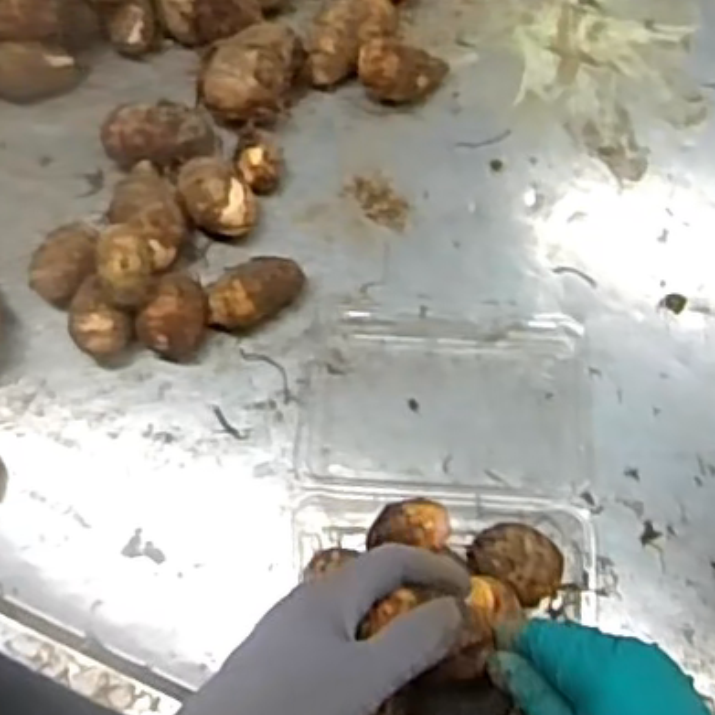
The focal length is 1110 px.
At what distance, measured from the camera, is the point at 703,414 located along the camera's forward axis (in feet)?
2.25

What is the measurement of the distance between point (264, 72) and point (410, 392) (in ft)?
0.79

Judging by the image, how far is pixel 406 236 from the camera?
0.75 metres

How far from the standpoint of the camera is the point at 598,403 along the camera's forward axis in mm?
685

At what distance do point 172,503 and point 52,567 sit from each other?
0.08m

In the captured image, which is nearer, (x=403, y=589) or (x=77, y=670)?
(x=403, y=589)

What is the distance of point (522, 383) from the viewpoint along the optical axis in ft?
2.28

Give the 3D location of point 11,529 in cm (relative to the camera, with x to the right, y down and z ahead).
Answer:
(-21.1, 10.5, 67.5)

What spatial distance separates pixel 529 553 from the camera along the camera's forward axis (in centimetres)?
61.0

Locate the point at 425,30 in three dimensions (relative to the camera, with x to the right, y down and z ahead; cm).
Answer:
(5.0, -24.1, 81.8)

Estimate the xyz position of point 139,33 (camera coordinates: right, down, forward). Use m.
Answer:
(-0.156, -0.232, 0.802)

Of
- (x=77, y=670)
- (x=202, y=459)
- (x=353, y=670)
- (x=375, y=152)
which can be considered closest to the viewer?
(x=353, y=670)

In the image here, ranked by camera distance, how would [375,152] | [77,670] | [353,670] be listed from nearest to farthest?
[353,670], [77,670], [375,152]

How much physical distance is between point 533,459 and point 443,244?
0.536ft

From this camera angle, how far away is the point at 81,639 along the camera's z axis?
64.1 cm

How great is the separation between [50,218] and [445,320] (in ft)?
0.93

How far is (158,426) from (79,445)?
51 mm

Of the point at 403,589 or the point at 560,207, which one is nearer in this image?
the point at 403,589

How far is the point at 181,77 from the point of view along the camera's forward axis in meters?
0.81

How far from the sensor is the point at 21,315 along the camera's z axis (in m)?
0.74

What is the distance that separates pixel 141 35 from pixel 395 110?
19.2 cm

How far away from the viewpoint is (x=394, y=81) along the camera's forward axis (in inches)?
30.17

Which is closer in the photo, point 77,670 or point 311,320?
point 77,670
